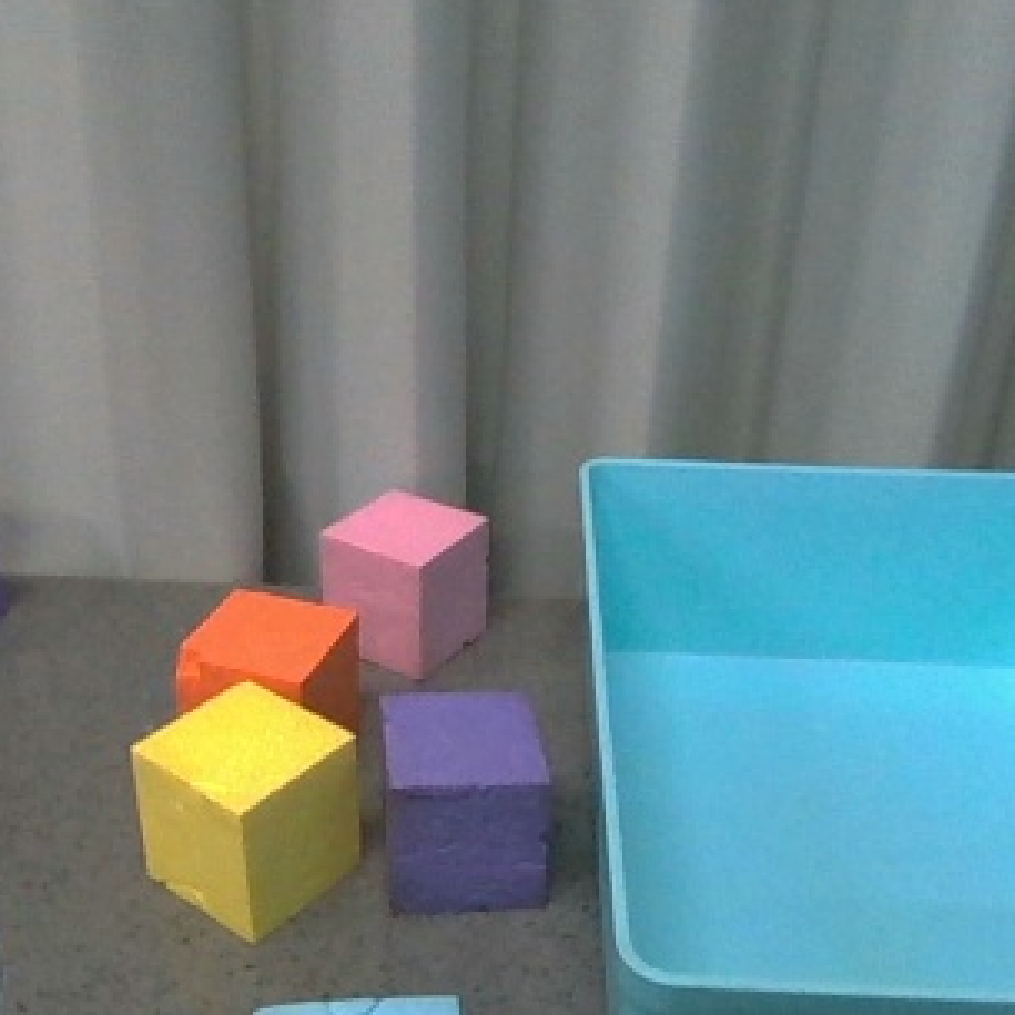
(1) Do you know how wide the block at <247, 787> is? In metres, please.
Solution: 0.095 metres
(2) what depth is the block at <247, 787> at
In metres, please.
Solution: 0.467 metres
